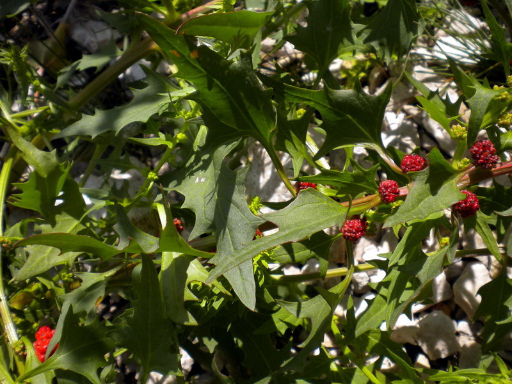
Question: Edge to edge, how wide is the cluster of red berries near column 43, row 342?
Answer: roughly 1.0 centimeters

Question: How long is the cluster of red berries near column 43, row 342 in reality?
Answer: roughly 1.5 centimeters

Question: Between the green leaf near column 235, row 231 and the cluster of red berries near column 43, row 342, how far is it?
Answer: roughly 10.4 centimeters

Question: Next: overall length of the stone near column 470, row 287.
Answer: roughly 2.6 centimeters

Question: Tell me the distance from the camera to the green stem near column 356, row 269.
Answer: roughly 33.0 centimeters

